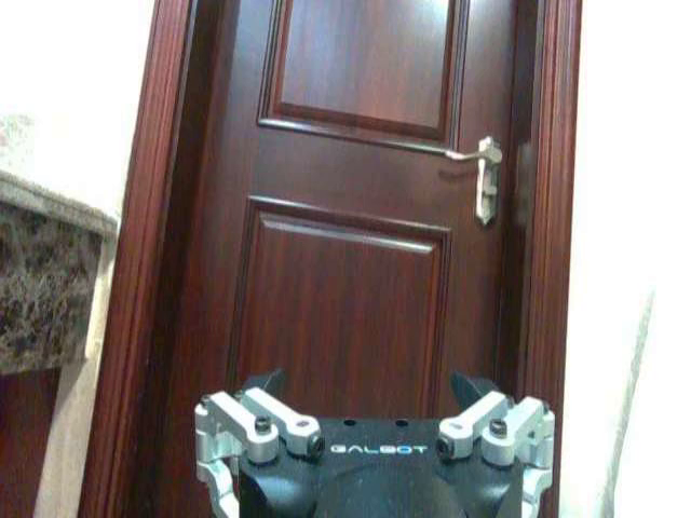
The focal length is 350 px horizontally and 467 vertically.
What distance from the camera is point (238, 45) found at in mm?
782

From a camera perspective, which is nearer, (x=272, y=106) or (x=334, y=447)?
(x=334, y=447)

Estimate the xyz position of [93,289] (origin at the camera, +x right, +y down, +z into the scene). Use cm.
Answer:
(-46.9, 3.5, 62.1)

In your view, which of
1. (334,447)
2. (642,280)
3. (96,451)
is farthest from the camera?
(642,280)

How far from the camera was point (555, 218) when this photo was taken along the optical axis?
0.64 m

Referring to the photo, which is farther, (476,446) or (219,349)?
(219,349)

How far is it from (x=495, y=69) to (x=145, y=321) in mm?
822

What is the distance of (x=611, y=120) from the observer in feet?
2.21

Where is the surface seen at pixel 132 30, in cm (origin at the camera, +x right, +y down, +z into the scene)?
(-44.1, -34.7, 68.6)

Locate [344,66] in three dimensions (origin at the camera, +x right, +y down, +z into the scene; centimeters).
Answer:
(-2.0, -33.3, 78.3)

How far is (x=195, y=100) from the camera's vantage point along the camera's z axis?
71.2 cm

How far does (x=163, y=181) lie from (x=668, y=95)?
38.57 inches

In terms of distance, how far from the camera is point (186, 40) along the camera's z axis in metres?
0.68

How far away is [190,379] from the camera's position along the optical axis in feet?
2.35

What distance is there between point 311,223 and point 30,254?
456mm

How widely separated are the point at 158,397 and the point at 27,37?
59.0cm

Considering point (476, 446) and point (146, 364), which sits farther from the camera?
point (146, 364)

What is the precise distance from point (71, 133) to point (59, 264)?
22.6 centimetres

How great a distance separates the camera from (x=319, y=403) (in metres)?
0.72

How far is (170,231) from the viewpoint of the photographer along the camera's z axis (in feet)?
2.19

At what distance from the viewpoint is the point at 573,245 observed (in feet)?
2.15

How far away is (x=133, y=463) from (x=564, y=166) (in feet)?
2.92

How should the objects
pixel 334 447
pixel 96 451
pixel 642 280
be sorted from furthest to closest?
pixel 642 280 → pixel 96 451 → pixel 334 447
